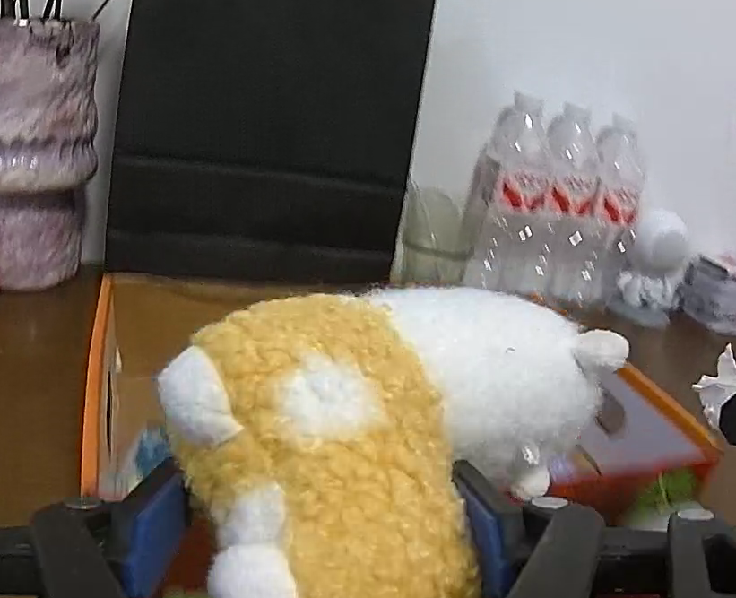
(1) How far back from the lens is the black paper bag near (270, 112)? Give it in inches. Just the number.
Solution: 21.0
(2) What is the depth value of the open cardboard box near (95, 372)? Give it in inches. Just the number.
Solution: 11.8
(3) Guess how far the surface at (489, 54) is from the lens. Give it in inches. Just the number.
Solution: 26.1
(4) camera to the surface at (85, 0) distance pls
Give it in inches. Just the number.
Solution: 21.8
